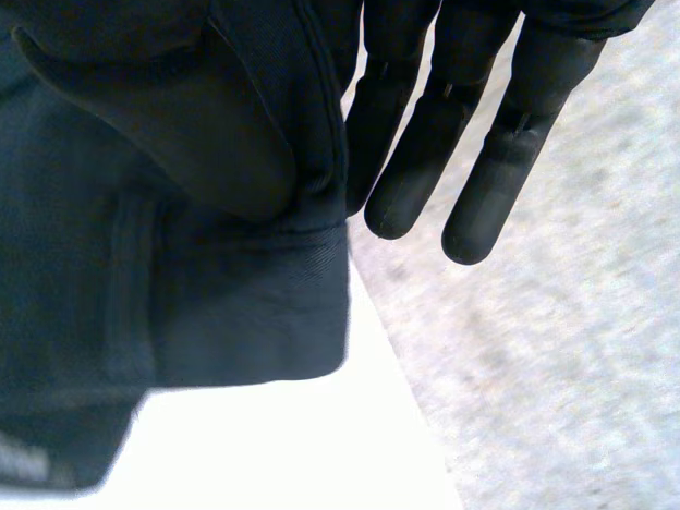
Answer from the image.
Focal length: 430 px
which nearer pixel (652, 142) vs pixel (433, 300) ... Pixel (652, 142).
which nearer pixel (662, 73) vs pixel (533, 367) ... Pixel (662, 73).
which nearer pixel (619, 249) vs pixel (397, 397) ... Pixel (619, 249).
